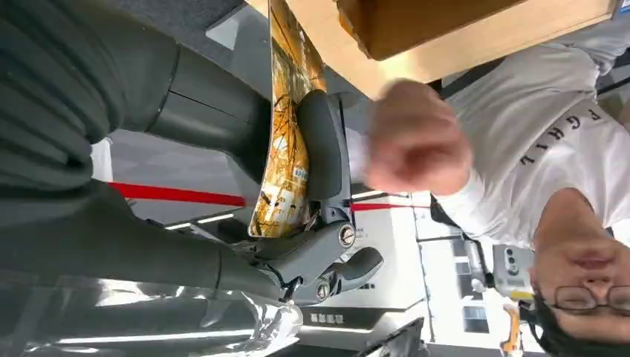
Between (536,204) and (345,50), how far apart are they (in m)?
0.57

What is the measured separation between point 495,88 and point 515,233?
380 mm

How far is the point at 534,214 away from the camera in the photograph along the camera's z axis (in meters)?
0.73

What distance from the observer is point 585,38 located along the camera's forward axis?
2.500 ft

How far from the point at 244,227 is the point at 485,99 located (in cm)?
96.4

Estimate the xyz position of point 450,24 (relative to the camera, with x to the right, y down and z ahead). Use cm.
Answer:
(10.7, -12.3, 25.3)

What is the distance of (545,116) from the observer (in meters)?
0.76

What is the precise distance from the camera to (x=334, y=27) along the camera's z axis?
44.8cm

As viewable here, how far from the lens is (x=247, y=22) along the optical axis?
1.54 meters

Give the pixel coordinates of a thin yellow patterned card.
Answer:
(286,142)

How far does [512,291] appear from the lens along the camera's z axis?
166.7 cm

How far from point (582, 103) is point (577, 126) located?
8.1 cm

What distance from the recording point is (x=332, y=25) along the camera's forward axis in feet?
1.45

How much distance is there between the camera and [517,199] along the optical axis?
740mm

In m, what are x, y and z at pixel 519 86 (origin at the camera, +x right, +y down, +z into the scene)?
(0.520, -0.240, 0.812)
